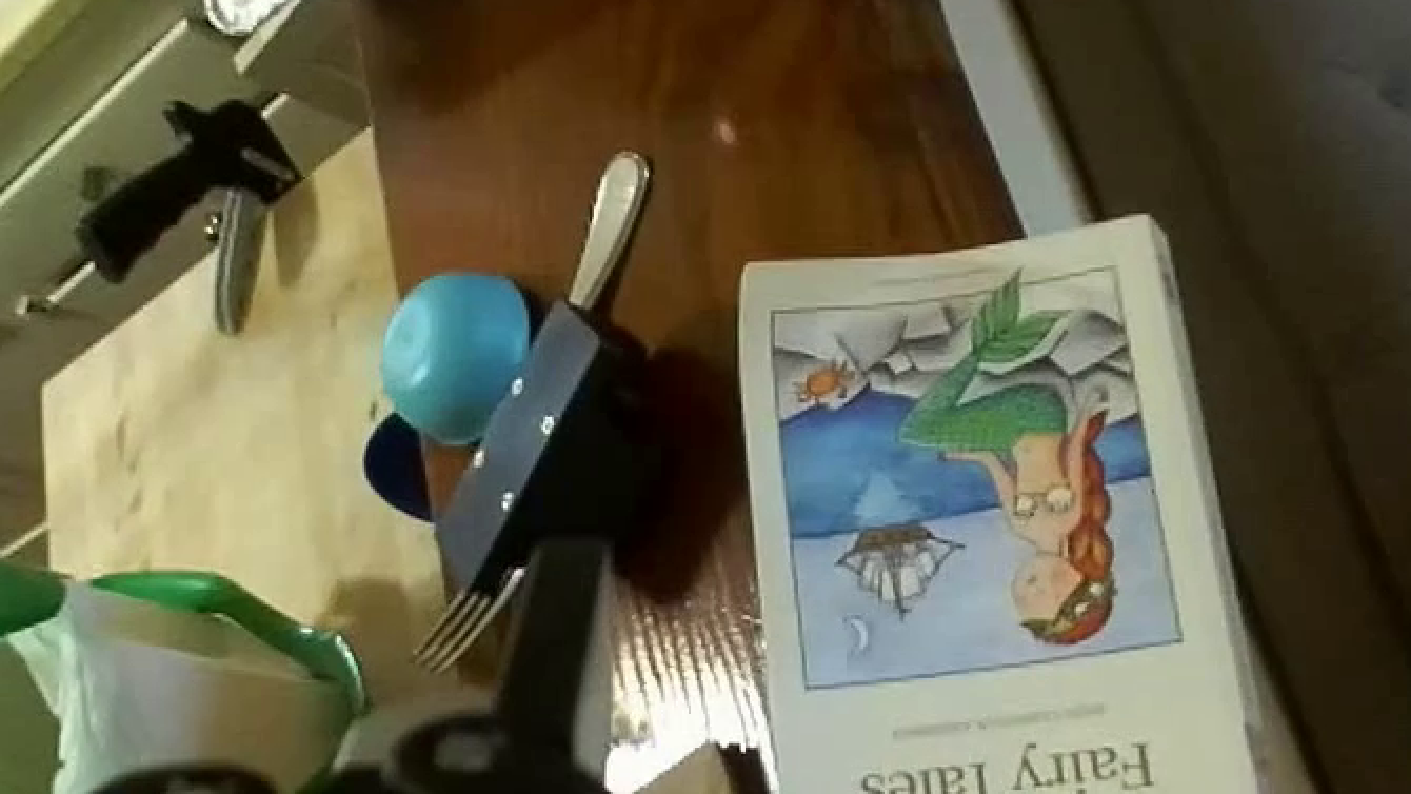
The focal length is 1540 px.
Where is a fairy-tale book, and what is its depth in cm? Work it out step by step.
Pixel: (997, 521)
Edges: (762, 623), (1225, 565)
Size in pixels = √((1225 - 762)² + (623 - 565)²) = 467 px
Physical size ≈ 13.3 cm
Distance from the camera = focal length · physical size / size in pixels = 1540 · 13.3 / 467 = 43.9 cm
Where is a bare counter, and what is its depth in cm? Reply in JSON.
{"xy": [691, 36], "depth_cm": 62.6}
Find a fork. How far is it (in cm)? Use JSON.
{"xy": [605, 234], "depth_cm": 61.9}
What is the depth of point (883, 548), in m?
0.45
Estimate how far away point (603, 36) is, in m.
0.66
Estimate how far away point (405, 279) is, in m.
0.72
